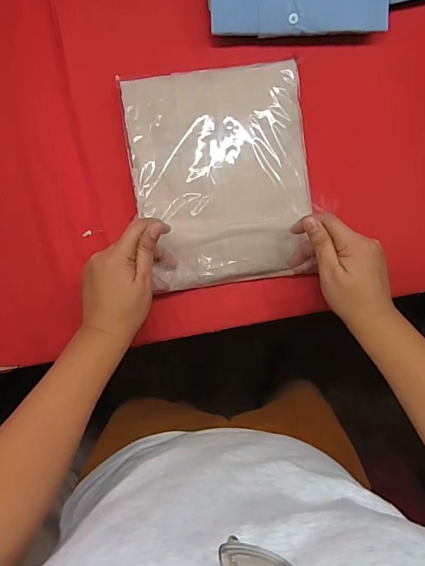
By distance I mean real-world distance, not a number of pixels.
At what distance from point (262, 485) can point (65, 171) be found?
410 mm

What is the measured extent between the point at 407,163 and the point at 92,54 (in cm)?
42.2

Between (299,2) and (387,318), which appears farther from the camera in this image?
(299,2)

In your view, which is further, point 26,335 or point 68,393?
point 26,335

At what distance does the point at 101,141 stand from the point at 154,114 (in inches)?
3.10

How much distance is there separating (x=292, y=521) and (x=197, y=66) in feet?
1.596

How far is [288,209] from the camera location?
481 mm

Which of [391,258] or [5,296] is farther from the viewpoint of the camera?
[391,258]

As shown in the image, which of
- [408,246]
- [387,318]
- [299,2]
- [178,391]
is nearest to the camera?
[387,318]

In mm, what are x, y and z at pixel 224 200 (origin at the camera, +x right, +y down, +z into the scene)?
(14, -97, 471)

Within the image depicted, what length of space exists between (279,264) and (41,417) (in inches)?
12.24

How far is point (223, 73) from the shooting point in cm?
46.8

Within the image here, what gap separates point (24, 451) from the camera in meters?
0.331

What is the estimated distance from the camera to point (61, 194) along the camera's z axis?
48.9 cm

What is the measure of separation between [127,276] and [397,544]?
30.4 cm

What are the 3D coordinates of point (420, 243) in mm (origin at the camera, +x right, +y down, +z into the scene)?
(275, -52, 527)

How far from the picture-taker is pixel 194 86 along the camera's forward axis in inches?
18.29

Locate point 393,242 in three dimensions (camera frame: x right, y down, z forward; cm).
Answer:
(24.6, -5.6, 54.3)

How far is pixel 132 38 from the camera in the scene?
48.7cm

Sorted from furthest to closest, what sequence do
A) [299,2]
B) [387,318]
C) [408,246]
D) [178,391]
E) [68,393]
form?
[178,391] → [408,246] → [299,2] → [387,318] → [68,393]

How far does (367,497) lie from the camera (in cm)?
32.6

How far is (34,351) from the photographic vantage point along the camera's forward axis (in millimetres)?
498

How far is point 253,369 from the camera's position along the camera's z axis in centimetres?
129.6
